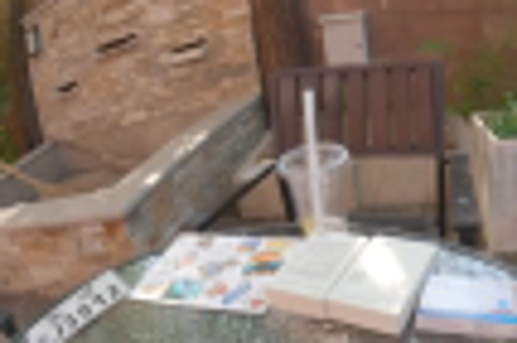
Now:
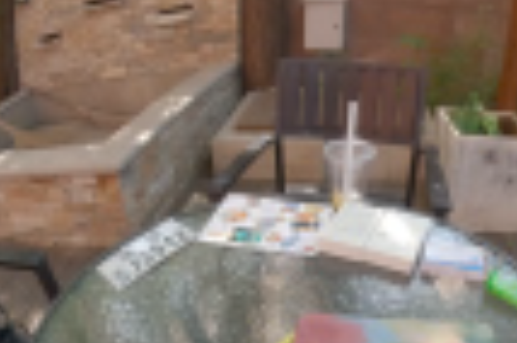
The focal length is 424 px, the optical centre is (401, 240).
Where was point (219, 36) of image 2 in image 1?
[237, 68]
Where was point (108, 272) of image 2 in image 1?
[34, 340]
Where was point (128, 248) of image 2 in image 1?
[58, 310]
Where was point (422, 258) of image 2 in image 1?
[418, 308]
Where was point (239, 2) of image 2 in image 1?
[252, 31]
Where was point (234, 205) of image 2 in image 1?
[183, 248]
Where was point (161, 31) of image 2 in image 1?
[177, 70]
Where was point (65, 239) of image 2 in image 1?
hidden
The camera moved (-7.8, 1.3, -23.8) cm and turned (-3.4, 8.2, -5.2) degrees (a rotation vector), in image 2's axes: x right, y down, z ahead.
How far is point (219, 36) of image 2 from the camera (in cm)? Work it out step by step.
Same point in image 1: (237, 68)
Lens distortion: too large to triangulate
Depth ≈ 279.4 cm
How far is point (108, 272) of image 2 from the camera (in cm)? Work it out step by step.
Same point in image 1: (34, 340)
Lens distortion: too large to triangulate
Depth ≈ 54.8 cm
